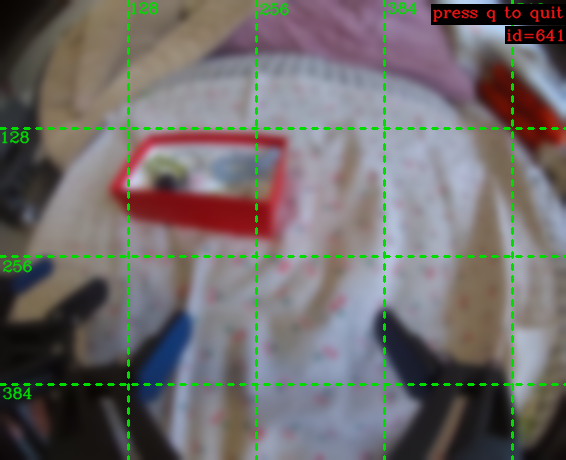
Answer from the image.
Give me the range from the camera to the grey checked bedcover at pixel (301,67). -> around 0.324 meters
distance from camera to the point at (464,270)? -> around 0.193 meters
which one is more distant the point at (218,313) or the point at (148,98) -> the point at (148,98)
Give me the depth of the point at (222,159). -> around 0.208 meters
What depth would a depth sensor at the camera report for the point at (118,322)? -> around 0.170 meters
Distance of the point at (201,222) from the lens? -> around 0.205 meters
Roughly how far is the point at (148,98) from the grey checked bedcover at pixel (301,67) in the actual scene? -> around 0.328 meters
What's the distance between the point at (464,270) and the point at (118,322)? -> around 0.393 meters
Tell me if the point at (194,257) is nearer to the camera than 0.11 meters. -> no
